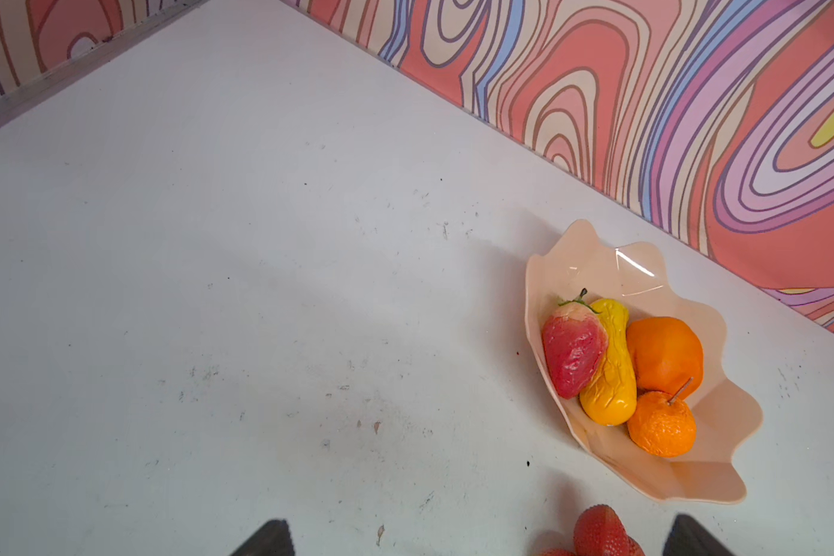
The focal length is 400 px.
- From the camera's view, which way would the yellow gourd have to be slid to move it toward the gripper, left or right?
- Left.
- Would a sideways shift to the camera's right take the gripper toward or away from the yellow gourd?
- Toward.
